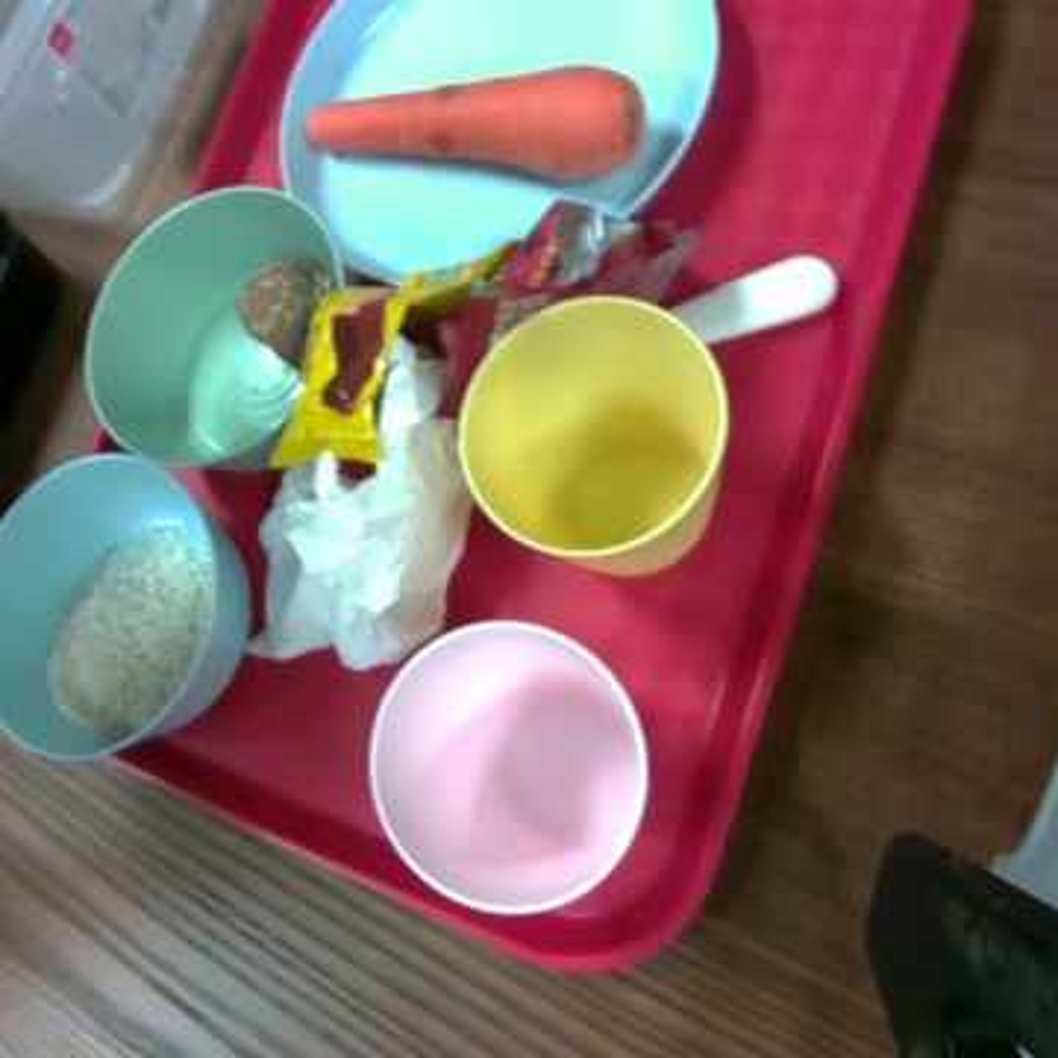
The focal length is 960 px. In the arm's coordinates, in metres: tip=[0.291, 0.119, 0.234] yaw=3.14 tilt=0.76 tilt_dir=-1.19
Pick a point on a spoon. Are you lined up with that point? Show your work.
Spoon: at (774, 289)
Spot straight below the gripper: (628, 823)
Error right in the image ≈ 0.052 m
Error up in the image ≈ 0.177 m
Image right, in the arm's axes = (cos(yaw), sin(yaw)) = (cos(3.14), sin(3.14)) = (-1.000, 0.002)
Image up, in the arm's axes = (-sin(yaw), cos(yaw)) = (-0.002, -1.000)
Move = error right × image right + error up × image up = 0.052 × (-1.000, 0.002) + 0.177 × (-0.002, -1.000) = (-0.052, -0.177) m
New position = tip + move = (0.291, 0.119) + (-0.052, -0.177) = (0.239, -0.058) m
Distance to move = √((-0.052)² + (-0.177)²) = 0.184 m
Lined up (within 0.02 m)? 0.184 ≥ 0.02, so no
